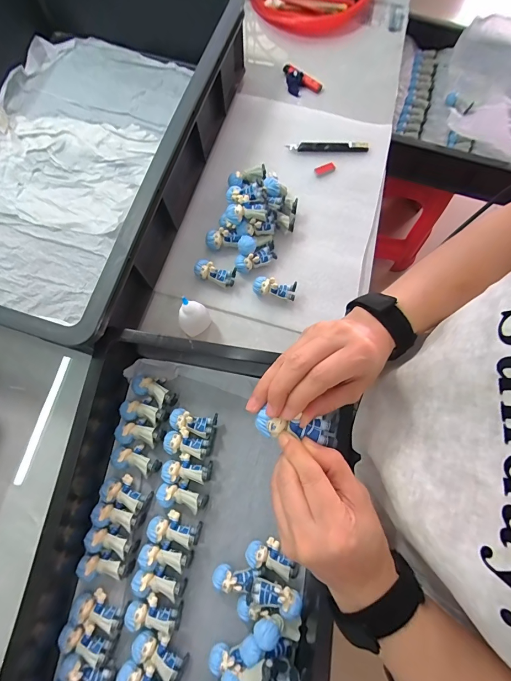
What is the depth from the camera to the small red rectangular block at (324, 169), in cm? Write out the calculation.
Opposite edges: (314, 173), (335, 165)
Actual size across the view ≈ 3.8 cm
Size in pixels = √((335 - 314)² + (173 - 165)²) = 22 px
Focal length ≈ 340 px
Distance = focal length · actual size / size in pixels = 340 · 3.8 / 22 = 58.7 cm
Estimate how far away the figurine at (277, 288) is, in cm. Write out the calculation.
Opposite edges: (253, 284), (296, 291)
Actual size across the view ≈ 6.5 cm
Size in pixels = √((296 - 253)² + (291 - 284)²) = 44 px
Distance = focal length · actual size / size in pixels = 340 · 6.5 / 44 = 50.2 cm
